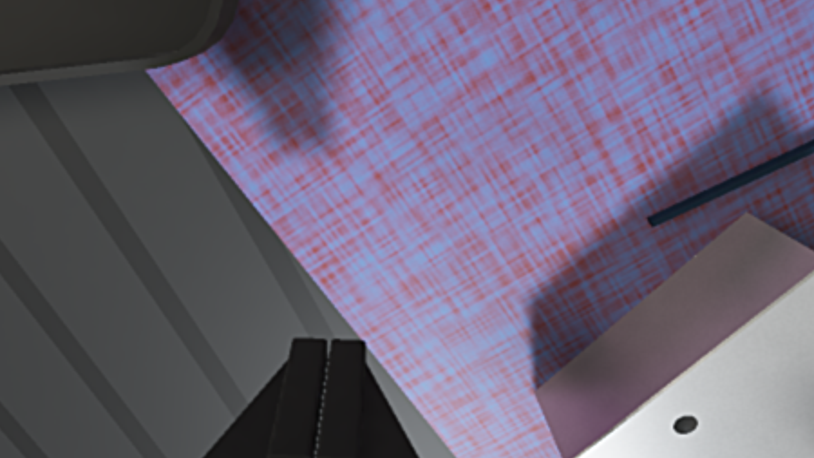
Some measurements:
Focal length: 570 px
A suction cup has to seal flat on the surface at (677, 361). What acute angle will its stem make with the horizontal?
around 0°
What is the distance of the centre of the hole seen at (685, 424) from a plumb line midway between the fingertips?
around 8.8cm
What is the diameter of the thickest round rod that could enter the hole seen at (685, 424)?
around 0.6cm
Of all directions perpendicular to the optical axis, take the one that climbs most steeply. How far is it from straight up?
around 67°
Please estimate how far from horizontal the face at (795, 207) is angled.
around 0°
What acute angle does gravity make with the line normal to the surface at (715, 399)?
around 0°
